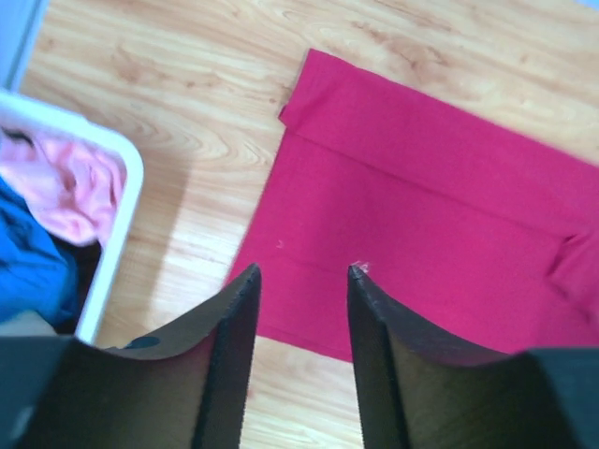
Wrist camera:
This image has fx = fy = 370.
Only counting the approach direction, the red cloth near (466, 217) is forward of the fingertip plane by 21.8 centimeters.
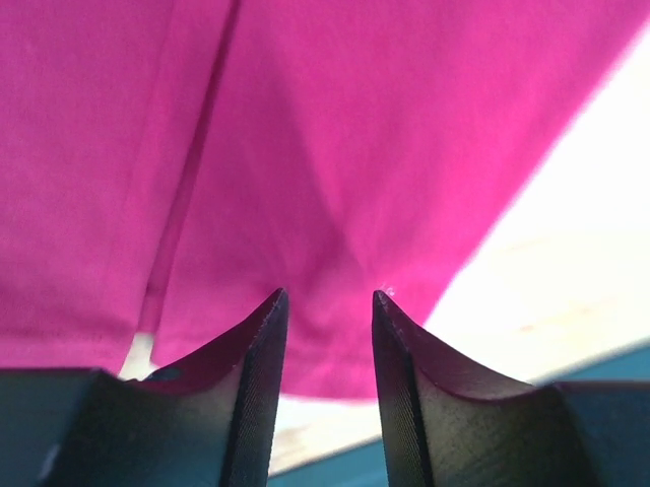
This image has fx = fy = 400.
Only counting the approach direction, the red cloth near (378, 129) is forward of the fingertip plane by 2.7 centimeters.
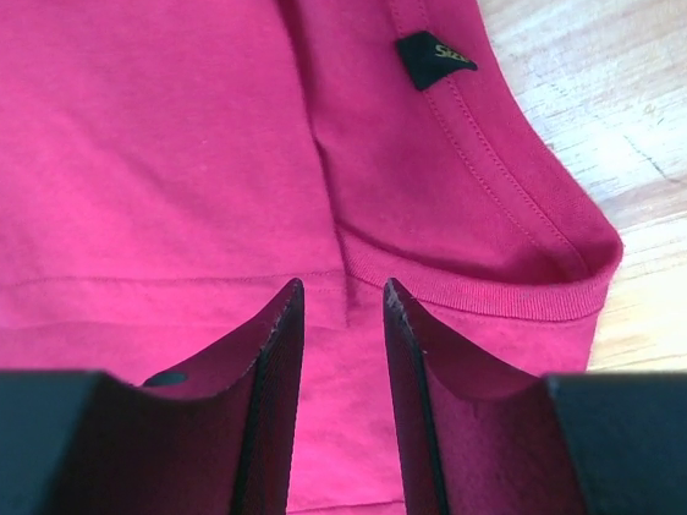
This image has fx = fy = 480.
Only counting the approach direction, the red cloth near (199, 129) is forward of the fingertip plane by 5.1 centimeters.
